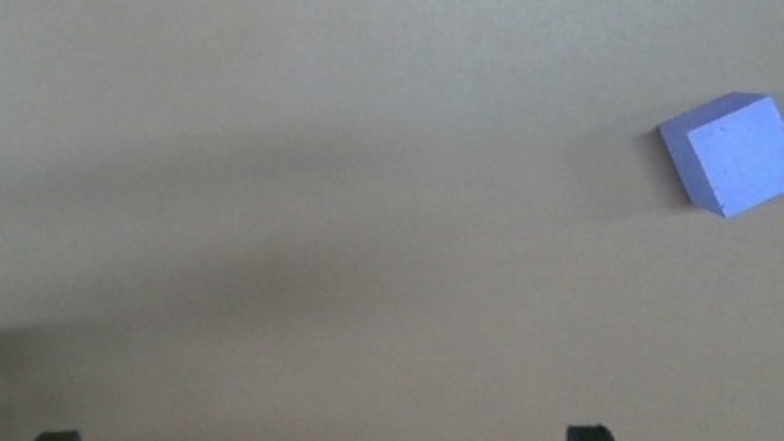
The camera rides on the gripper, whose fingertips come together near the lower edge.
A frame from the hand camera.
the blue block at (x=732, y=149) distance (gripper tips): 16.5 in
